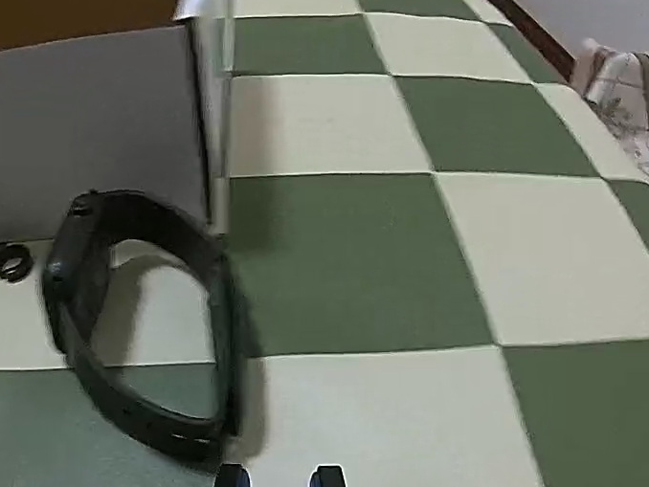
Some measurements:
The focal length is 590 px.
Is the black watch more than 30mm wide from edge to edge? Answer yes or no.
Yes.

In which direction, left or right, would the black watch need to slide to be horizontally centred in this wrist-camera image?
Right.

